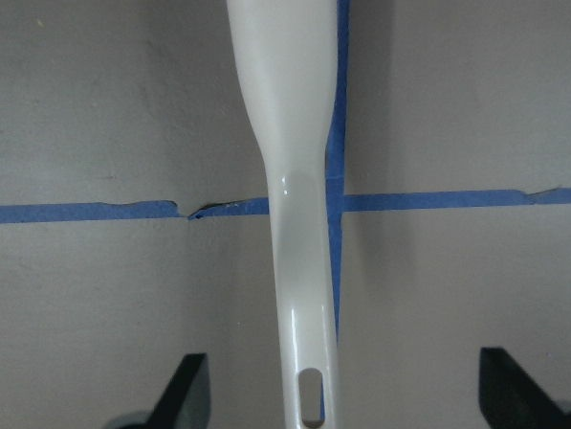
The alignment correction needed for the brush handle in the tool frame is one inch left and five inches up.
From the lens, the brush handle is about six inches away.
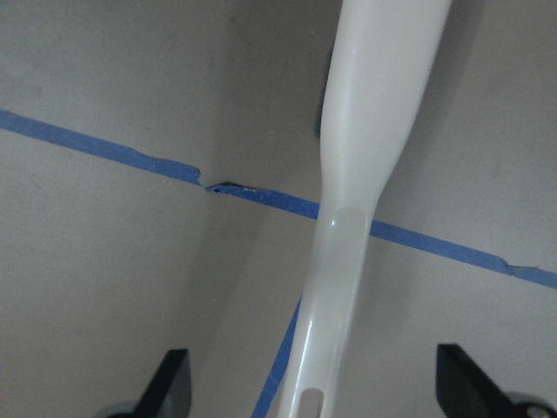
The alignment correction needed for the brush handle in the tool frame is one inch right and five inches up.
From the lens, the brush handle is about six inches away.
